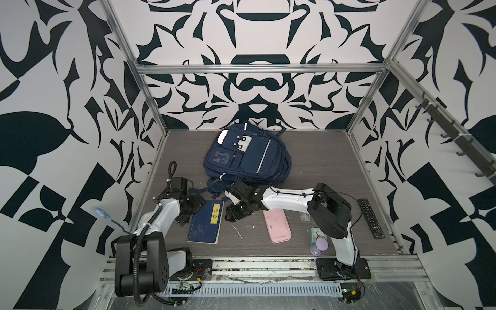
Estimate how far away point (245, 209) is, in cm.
76.4
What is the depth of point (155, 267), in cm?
41.6
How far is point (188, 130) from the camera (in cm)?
129.1
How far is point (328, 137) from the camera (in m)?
1.249
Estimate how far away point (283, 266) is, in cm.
76.8
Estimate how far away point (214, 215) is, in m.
0.878
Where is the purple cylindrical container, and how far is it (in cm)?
(321, 244), 73.1 cm
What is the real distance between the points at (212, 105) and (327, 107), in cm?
67.7
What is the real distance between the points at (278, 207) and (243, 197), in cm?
13.7
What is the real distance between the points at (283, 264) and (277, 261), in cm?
2.7
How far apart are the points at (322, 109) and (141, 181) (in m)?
1.108
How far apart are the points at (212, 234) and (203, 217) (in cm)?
8.7
